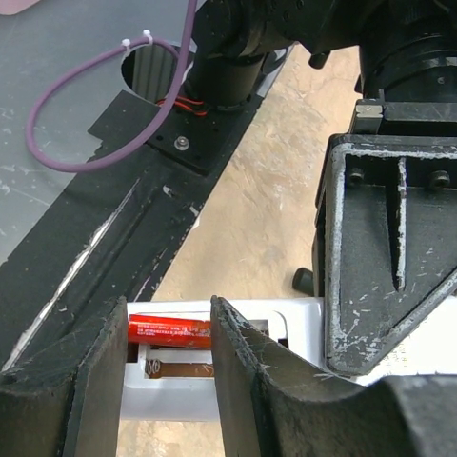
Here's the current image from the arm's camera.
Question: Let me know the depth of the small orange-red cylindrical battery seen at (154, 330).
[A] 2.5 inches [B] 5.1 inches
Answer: B

